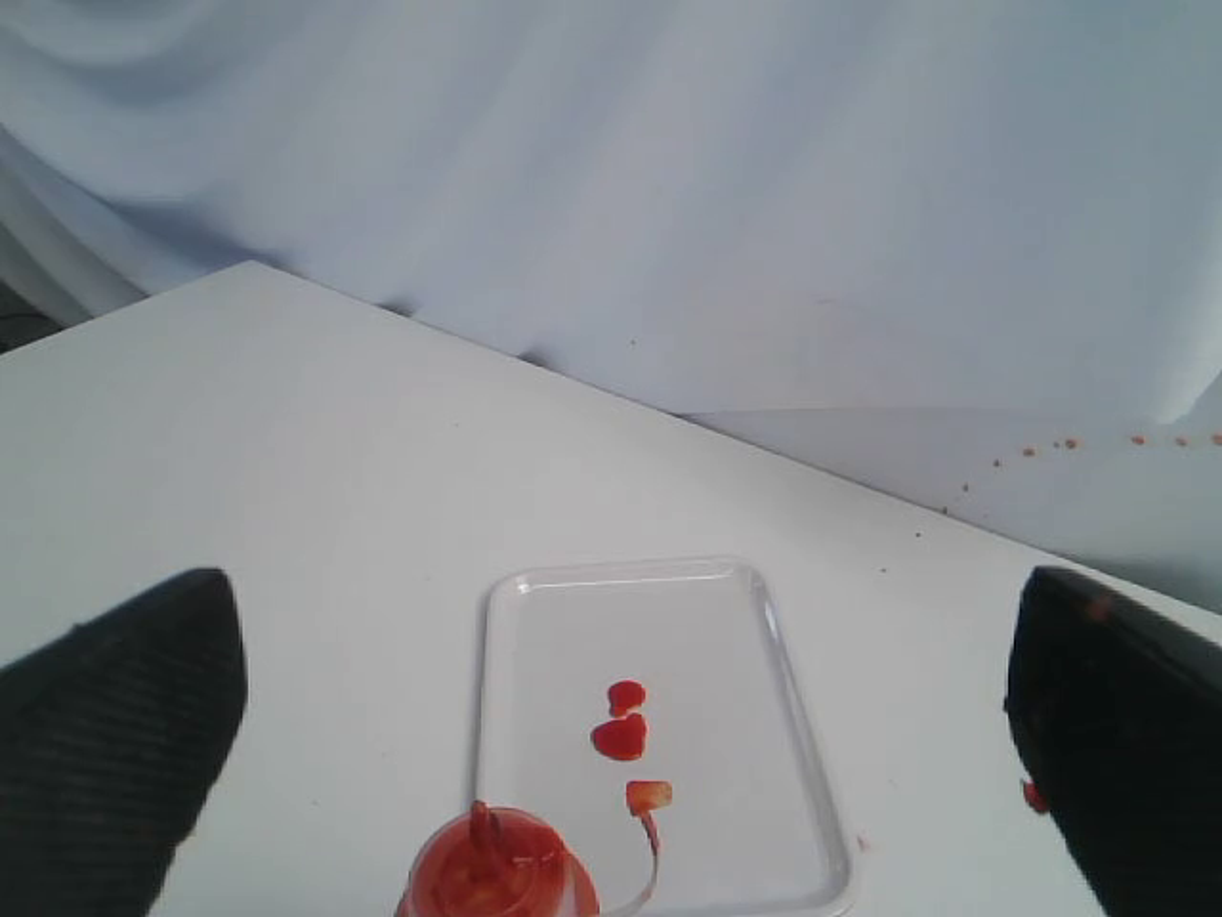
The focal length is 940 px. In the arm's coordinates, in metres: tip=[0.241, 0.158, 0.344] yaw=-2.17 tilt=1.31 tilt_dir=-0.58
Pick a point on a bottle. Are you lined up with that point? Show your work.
Bottle: at (499, 870)
Going straight down, the gripper lands: below the picture
Offset right in the picture ≈ -0.041 m
Offset up in the picture ≈ 0.082 m
Picture right, in the arm's axes = (cos(yaw), sin(yaw)) = (cos(-2.17), sin(-2.17)) = (-0.564, -0.826)
Picture up, in the arm's axes = (-sin(yaw), cos(yaw)) = (0.826, -0.564)
Move = offset right × picture right + offset up × picture up = -0.041 × (-0.564, -0.826) + 0.082 × (0.826, -0.564) = (0.091, -0.012) m
Goal = tip + move = (0.241, 0.158) + (0.091, -0.012) = (0.332, 0.146) m
Length of the move = √(0.091² + (-0.012)²) = 0.092 m
Lined up (within 0.02 m)? 0.092 ≥ 0.02, so no
